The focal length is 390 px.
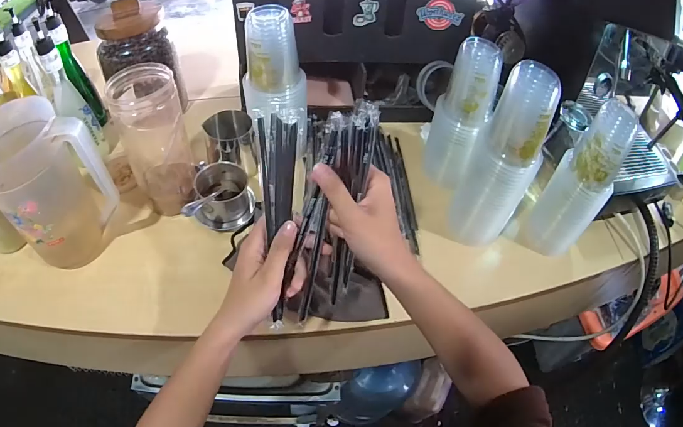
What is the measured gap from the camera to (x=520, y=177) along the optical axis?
45.6 cm

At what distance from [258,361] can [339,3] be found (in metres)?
0.557

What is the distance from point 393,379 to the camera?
1.011 m

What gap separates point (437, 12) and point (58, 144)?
23.28 inches

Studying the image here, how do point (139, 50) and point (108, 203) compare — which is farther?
point (139, 50)

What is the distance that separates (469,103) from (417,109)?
0.202 meters

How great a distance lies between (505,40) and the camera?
0.579 metres

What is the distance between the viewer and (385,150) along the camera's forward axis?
2.018 ft

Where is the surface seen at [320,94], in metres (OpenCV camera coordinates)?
(-0.033, -0.213, 0.672)

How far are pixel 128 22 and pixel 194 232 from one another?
1.201ft

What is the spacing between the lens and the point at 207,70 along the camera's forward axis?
77.3cm

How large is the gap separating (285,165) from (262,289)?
0.368 feet

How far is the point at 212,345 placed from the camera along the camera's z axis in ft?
1.081

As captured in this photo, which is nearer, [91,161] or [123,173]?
[91,161]

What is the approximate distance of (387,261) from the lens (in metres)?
0.321

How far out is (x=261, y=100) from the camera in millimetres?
524

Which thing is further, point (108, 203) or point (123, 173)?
point (123, 173)

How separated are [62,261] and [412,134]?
610 mm

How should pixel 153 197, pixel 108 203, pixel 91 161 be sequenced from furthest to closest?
1. pixel 153 197
2. pixel 108 203
3. pixel 91 161

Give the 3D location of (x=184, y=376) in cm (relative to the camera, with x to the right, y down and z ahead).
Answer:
(-14.3, 16.4, 33.1)

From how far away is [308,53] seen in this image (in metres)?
0.604

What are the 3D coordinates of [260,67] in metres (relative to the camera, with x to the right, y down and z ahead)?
(-0.105, -0.197, 0.485)

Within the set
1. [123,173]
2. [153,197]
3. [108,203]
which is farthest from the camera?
[123,173]
